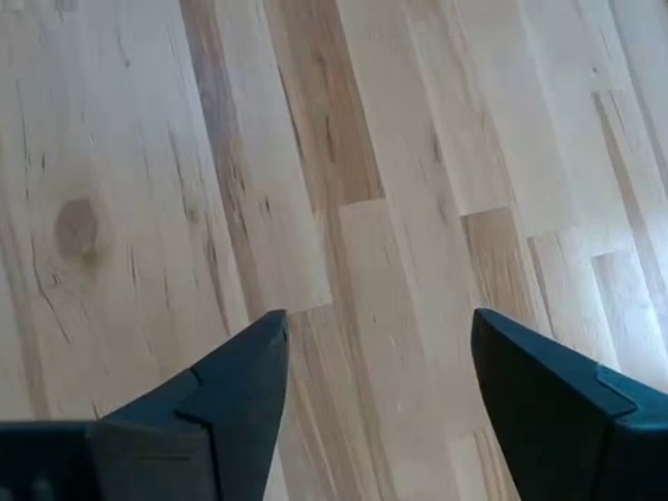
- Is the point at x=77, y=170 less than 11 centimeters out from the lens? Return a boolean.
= False
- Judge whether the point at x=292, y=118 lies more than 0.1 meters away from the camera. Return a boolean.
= True
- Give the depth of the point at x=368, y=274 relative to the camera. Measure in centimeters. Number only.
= 24.0
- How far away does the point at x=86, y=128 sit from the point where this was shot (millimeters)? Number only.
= 208
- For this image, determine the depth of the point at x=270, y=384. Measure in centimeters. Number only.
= 8.8
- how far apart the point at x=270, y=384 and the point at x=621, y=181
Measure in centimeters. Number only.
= 31.6
